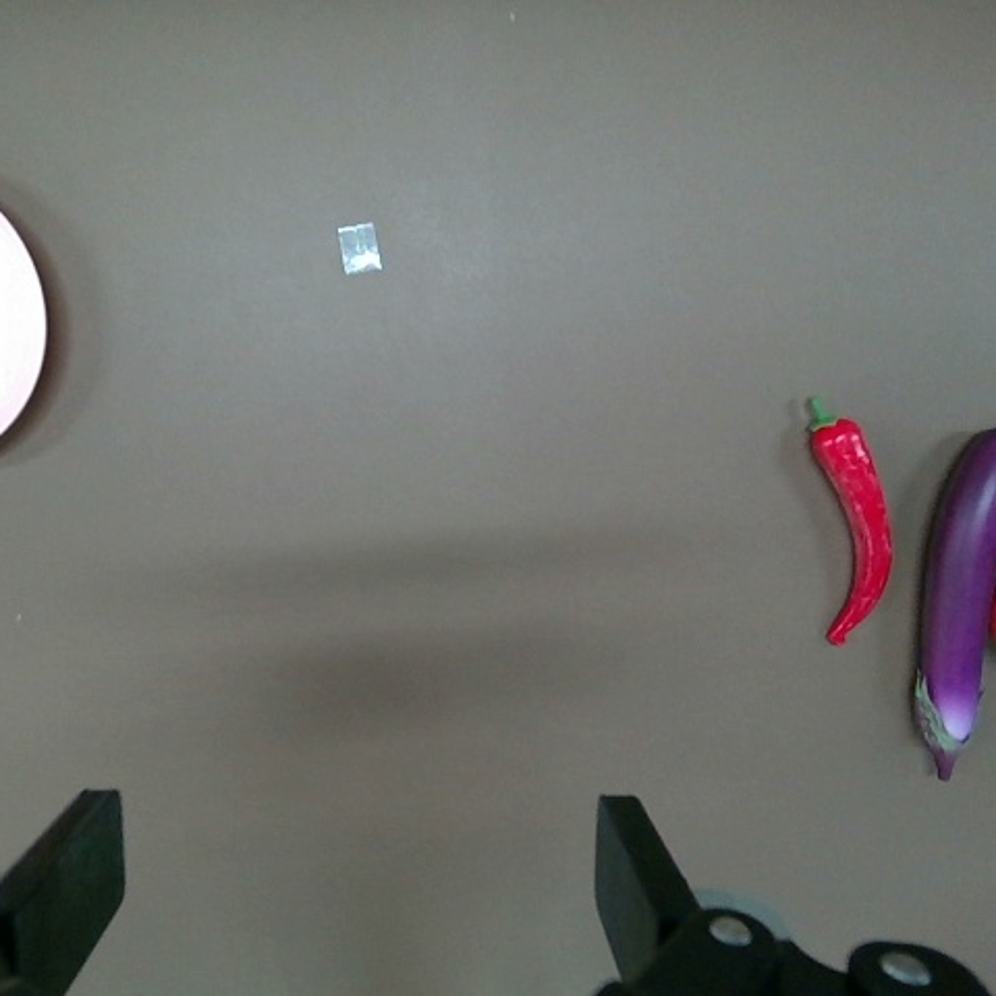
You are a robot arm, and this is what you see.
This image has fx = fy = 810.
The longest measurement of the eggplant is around 22.8 centimeters.
